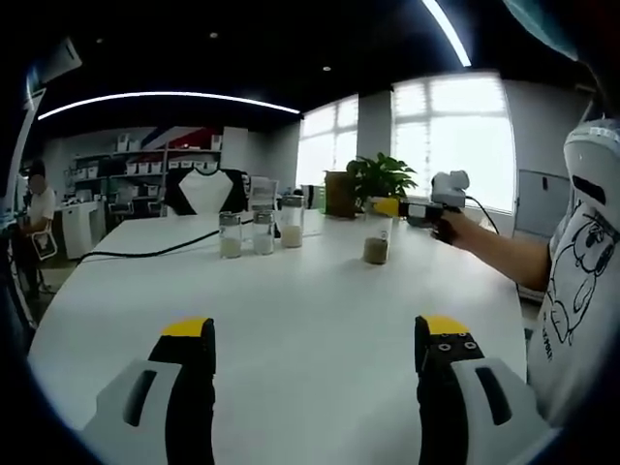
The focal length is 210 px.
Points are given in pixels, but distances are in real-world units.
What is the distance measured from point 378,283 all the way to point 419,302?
8.3 centimetres

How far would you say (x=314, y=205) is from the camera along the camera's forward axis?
6.240 ft

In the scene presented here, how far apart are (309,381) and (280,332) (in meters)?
0.069

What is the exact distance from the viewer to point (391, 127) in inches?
99.32

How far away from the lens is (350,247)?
530mm

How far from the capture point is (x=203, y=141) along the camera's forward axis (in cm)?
424.9

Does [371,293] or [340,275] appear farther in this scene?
[340,275]

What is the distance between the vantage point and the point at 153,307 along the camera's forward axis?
0.590ft

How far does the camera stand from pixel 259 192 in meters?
2.959

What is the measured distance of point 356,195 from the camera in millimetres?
1060

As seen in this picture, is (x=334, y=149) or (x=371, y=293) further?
(x=334, y=149)

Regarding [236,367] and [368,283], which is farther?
[368,283]

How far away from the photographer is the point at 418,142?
2288mm

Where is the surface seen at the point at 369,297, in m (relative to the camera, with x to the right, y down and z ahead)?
(0.076, 0.096, 0.272)

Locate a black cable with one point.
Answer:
(136, 255)

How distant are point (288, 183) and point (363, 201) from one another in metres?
3.853

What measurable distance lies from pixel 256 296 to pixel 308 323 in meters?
0.086

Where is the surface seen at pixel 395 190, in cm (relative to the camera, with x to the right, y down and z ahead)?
(41.0, -20.6, 98.6)
